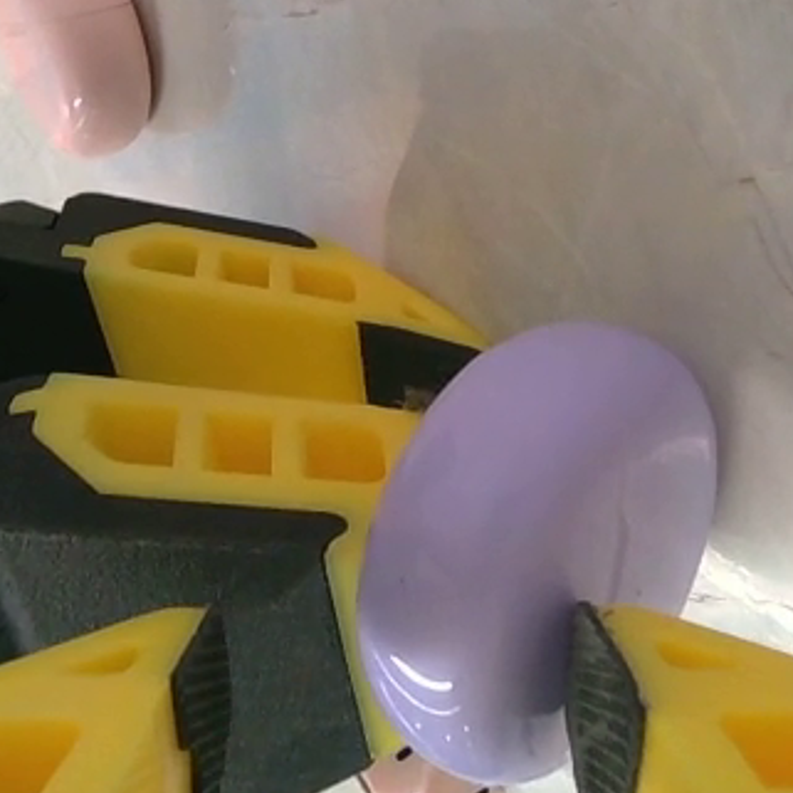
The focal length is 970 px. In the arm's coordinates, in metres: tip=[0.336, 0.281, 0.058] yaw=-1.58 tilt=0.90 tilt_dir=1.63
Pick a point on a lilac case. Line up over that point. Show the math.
Lilac case: at (539, 547)
Spot straight below the gripper: (400, 652)
Offset right in the picture ≈ 0.005 m
Offset up in the picture ≈ 0.010 m
Picture right, in the arm's axes = (cos(yaw), sin(yaw)) = (cos(-1.58), sin(-1.58)) = (-0.009, -1.000)
Picture up, in the arm's axes = (-sin(yaw), cos(yaw)) = (1.000, -0.009)
Move = offset right × picture right + offset up × picture up = 0.005 × (-0.009, -1.000) + 0.010 × (1.000, -0.009) = (0.010, -0.005) m
Goal = tip + move = (0.336, 0.281) + (0.010, -0.005) = (0.346, 0.276) m
Distance to move = √(0.010² + (-0.005)²) = 0.011 m
Lined up before moving (within 0.02 m)? 0.011 < 0.02, so yes
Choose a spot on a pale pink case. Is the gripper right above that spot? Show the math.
Pale pink case: at (72, 40)
Spot straight below the gripper: (400, 652)
Offset right in the picture ≈ -0.140 m
Offset up in the picture ≈ 0.027 m
Picture right, in the arm's axes = (cos(yaw), sin(yaw)) = (cos(-1.58), sin(-1.58)) = (-0.009, -1.000)
Picture up, in the arm's axes = (-sin(yaw), cos(yaw)) = (1.000, -0.009)
Move = offset right × picture right + offset up × picture up = -0.140 × (-0.009, -1.000) + 0.027 × (1.000, -0.009) = (0.028, 0.140) m
Goal = tip + move = (0.336, 0.281) + (0.028, 0.140) = (0.364, 0.421) m
Distance to move = √(0.028² + 0.140²) = 0.143 m
Lined up (within 0.02 m)? 0.143 ≥ 0.02, so no
